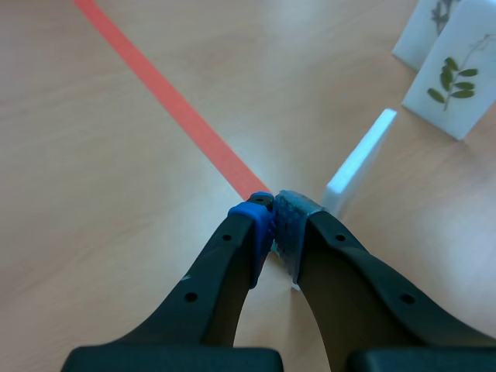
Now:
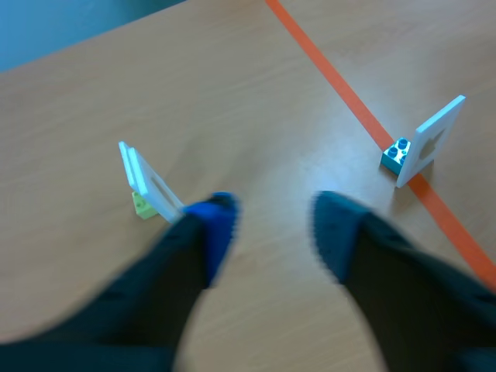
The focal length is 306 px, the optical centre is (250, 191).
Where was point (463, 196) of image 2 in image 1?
hidden
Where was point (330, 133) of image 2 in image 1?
[166, 195]
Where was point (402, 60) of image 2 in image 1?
[271, 75]
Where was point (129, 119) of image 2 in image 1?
out of view
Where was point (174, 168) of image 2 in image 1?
out of view
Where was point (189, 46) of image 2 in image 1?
out of view
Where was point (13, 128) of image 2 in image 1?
out of view
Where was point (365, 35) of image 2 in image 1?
[216, 43]
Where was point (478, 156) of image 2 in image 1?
[403, 210]
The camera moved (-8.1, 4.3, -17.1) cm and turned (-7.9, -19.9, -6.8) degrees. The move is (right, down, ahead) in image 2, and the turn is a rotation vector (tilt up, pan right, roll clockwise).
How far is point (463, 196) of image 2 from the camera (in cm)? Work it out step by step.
In image 1: hidden, so can't triangulate
Depth ≈ 31.8 cm
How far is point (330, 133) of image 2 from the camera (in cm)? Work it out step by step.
In image 1: (166, 195)
Lens distortion: small
Corrected for the turn = (166, 195) rotated by (7.9, 19.9, 6.8) degrees = (277, 149)
Disparity in x = 277 - 330 = -53 px
Pixels from centre = 277 - 250 = 27 px
Depth = (focal length · move right - pixels from centre · move ahead) / disparity = (306 · (-8.1) - 27 · (-17.1)) / (-53) = (-2478.6 - (-461.7)) / (-53) = -2016.9 / (-53) = 38.1 cm
